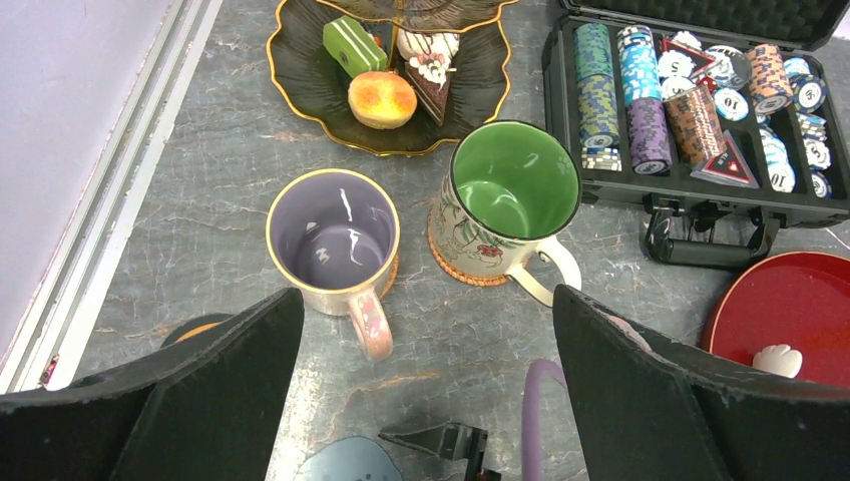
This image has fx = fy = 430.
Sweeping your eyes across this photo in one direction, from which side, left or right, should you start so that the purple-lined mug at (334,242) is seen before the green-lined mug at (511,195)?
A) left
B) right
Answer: A
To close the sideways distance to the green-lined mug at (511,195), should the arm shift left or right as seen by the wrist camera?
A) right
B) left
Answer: A
